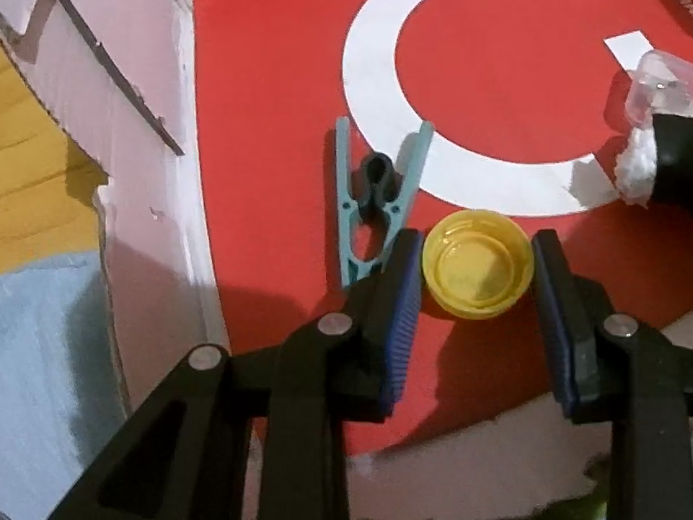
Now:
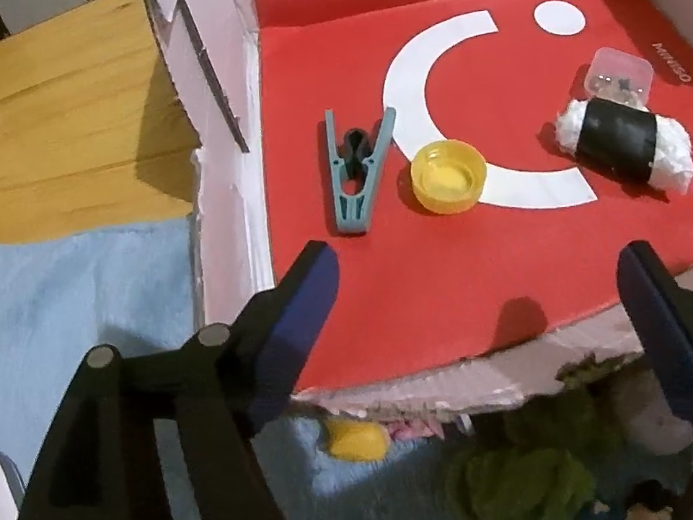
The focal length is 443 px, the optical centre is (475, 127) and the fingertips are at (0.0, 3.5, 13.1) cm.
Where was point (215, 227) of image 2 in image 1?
[136, 266]
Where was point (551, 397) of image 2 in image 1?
[575, 501]
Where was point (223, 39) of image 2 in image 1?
[137, 17]
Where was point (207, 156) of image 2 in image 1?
[115, 184]
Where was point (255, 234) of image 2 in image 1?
[196, 259]
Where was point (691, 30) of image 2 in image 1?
out of view
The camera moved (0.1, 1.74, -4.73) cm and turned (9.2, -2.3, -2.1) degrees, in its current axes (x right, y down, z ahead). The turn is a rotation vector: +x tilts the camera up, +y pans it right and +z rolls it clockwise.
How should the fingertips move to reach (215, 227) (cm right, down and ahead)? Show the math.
Same point in image 1: (136, 266)
Lens distortion: too large to triangulate
Depth ≈ 12.7 cm
Right of the camera ≈ -8.7 cm
Down from the camera ≈ 3.3 cm
Offset = (right, down, depth) - fingertips = (-8.7, 3.3, 12.7) - (0.0, 3.5, 13.1) = (-8.7, -0.2, -0.4) cm
Would the fingertips close on that exact spot? no
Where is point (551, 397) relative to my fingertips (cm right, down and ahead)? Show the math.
Same point in image 1: (575, 501)
Lens distortion: too large to triangulate
Depth ≈ 11.1 cm
Right of the camera ≈ 2.2 cm
Down from the camera ≈ 7.9 cm
Offset = (right, down, depth) - fingertips = (2.2, 7.9, 11.1) - (0.0, 3.5, 13.1) = (2.2, 4.4, -2.0) cm
Would the fingertips close on that exact spot? no
